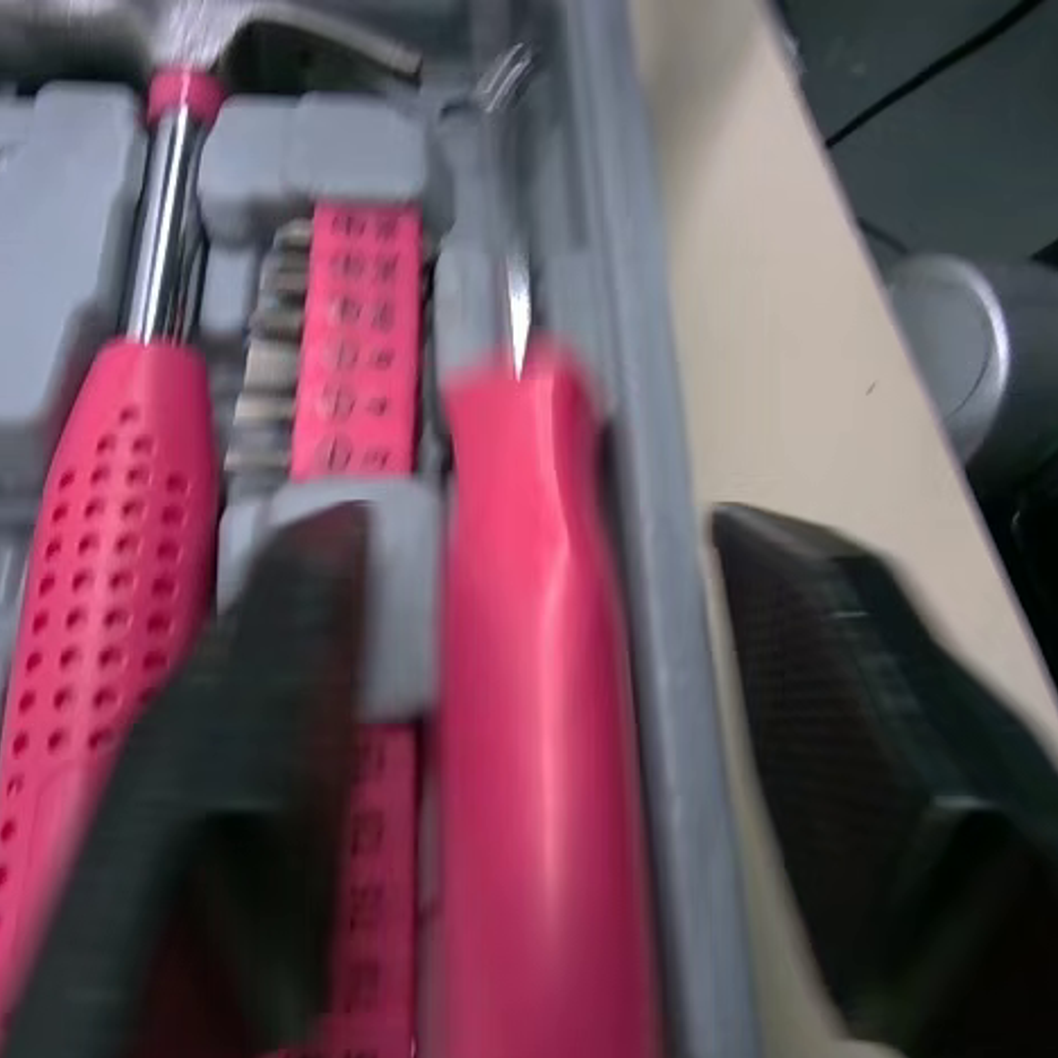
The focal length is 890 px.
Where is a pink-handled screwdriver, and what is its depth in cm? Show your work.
Position in the image: (527, 747)
Opposite edges: (437, 714), (634, 714)
Apparent size = 634 − 437 = 197 px
Actual size ≈ 2.2 cm
Distance from the camera = focal length × actual size ÷ apparent size = 890 × 2.2 ÷ 197 = 9.9 cm
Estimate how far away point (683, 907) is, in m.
0.087
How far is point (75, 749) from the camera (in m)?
0.094
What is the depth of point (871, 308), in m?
0.146
